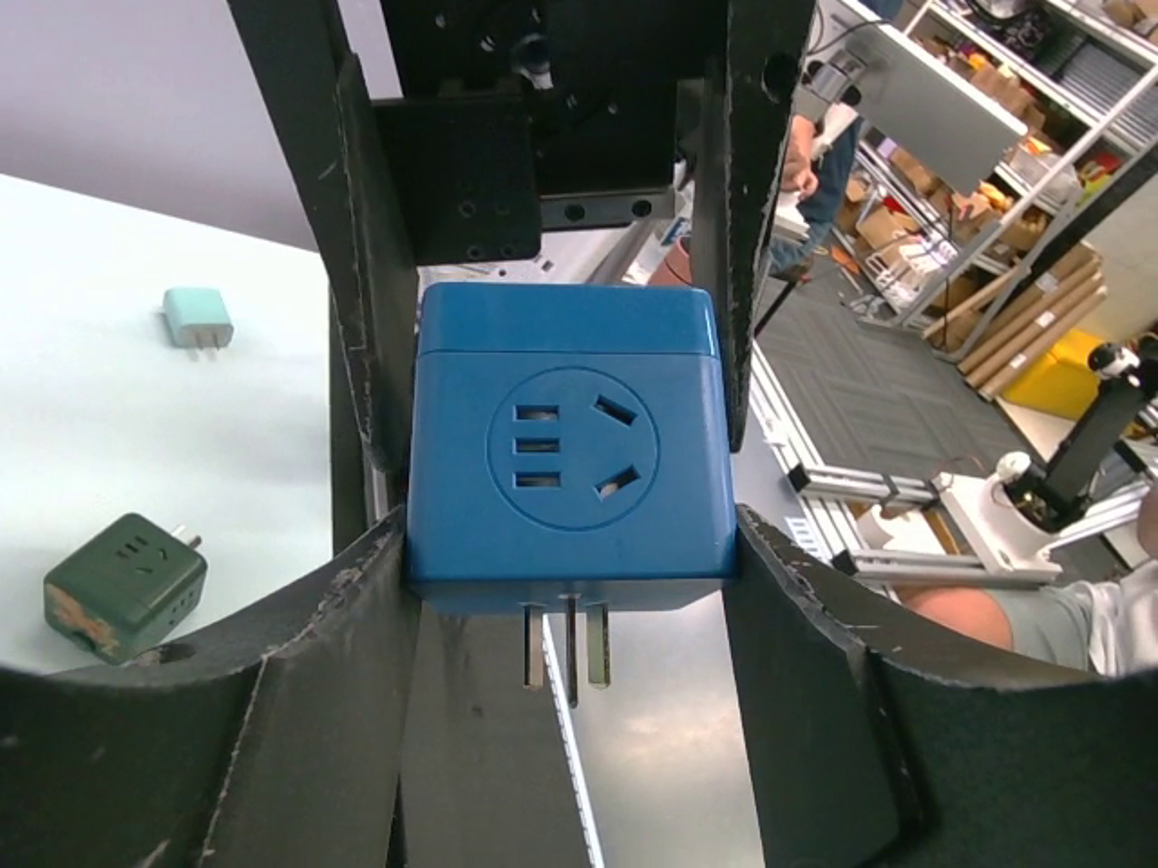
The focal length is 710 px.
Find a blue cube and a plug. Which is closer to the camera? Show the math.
Blue cube: at (572, 469), depth ≈ 13.3 cm
Plug: at (199, 320), depth ≈ 55.8 cm
Compare the depths: 13.3 < 55.8
Closer: blue cube
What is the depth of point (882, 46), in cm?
85.5
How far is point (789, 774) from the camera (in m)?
0.098
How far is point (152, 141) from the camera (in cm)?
64.5
